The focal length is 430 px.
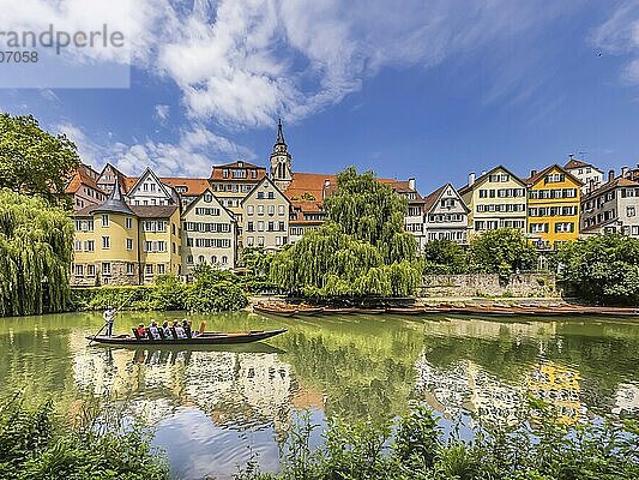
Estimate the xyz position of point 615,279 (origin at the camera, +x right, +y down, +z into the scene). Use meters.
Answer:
(22.59, 2.98, 33.28)

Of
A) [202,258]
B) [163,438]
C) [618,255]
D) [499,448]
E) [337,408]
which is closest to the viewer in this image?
[499,448]

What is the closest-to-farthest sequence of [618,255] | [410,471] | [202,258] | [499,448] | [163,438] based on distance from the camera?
[410,471], [499,448], [163,438], [618,255], [202,258]

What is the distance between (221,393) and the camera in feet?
37.3

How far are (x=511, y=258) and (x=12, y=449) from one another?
135 ft

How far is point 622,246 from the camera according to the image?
3371 centimetres

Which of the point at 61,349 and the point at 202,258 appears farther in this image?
the point at 202,258

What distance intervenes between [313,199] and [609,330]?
43.8 meters

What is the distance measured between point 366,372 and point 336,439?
8.09m

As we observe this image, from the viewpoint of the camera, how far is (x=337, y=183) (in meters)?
34.6

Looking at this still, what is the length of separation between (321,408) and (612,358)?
12.6m

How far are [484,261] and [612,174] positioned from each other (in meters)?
36.2

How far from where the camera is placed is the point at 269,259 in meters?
36.8

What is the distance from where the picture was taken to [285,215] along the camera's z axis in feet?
169

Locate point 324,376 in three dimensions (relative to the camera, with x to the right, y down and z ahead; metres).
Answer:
(0.14, 4.21, 13.26)

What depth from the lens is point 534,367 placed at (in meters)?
14.7

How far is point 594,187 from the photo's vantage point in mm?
64350

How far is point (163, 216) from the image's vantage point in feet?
139

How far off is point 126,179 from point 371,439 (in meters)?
75.1

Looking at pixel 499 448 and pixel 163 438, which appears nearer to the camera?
pixel 499 448

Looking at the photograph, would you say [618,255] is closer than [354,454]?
No

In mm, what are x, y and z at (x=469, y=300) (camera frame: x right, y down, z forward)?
(12417, 5026, 35875)

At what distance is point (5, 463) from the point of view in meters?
4.74
